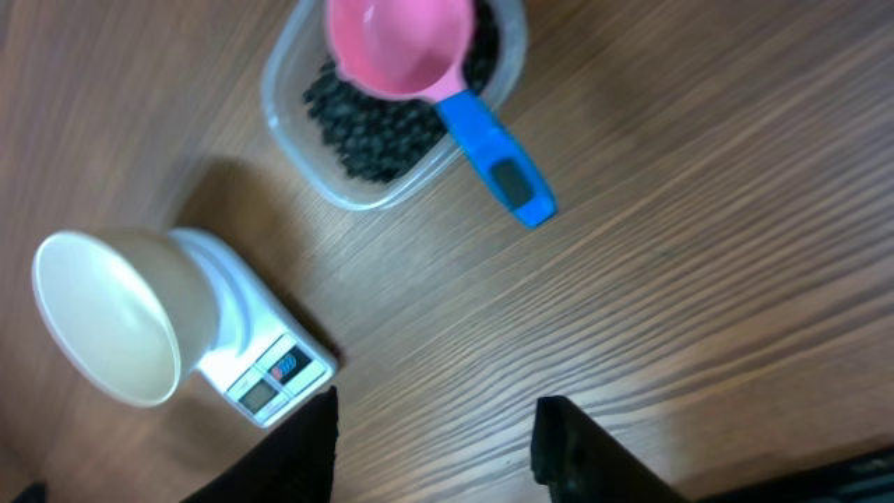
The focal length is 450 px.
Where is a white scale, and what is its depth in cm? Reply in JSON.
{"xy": [266, 365], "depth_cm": 45.5}
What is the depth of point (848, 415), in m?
0.296
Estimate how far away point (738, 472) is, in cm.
33.8
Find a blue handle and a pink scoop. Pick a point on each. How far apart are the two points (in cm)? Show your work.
Blue handle: pixel (495, 152), depth ≈ 23.6 cm
Pink scoop: pixel (398, 39), depth ≈ 25.0 cm
Difference across the image ≈ 8.4 cm
Depth difference = 25.0 − 23.6 = 1.4 cm
Total distance = √(difference across the image² + depth difference²) = √(8.4² + 1.4²) = 8.5 cm
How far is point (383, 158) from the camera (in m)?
0.284
